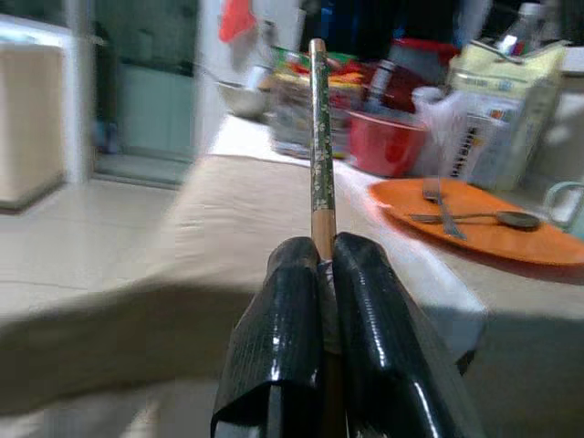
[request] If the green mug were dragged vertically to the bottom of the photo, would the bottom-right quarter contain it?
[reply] yes
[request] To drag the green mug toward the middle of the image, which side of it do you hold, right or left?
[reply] left
